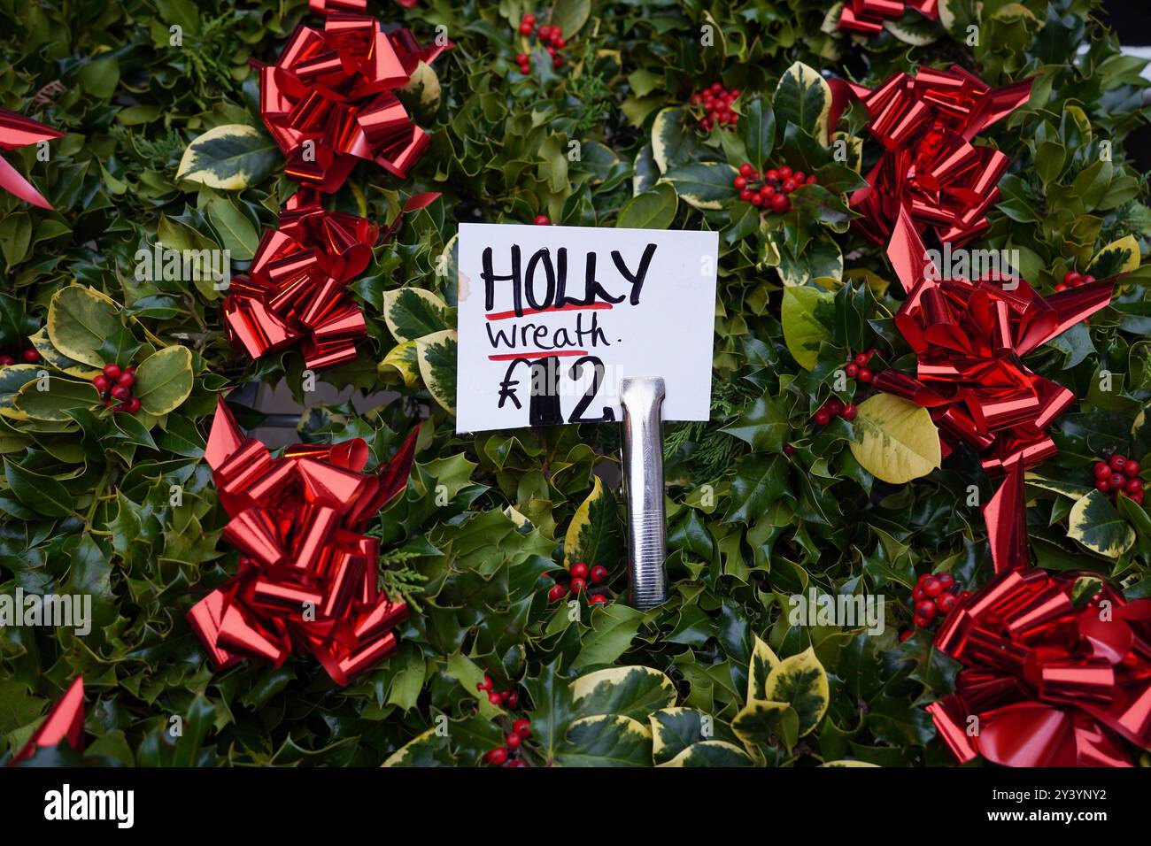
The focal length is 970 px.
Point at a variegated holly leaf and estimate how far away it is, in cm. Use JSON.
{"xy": [229, 157], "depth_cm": 60.7}
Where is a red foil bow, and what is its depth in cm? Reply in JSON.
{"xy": [985, 368], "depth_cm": 55.1}
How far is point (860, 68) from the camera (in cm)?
67.0
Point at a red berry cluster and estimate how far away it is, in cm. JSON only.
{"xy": [516, 726], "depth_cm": 50.7}
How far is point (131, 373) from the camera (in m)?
0.56
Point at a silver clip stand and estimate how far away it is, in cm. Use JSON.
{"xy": [645, 489], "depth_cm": 55.8}
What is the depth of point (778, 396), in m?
0.58
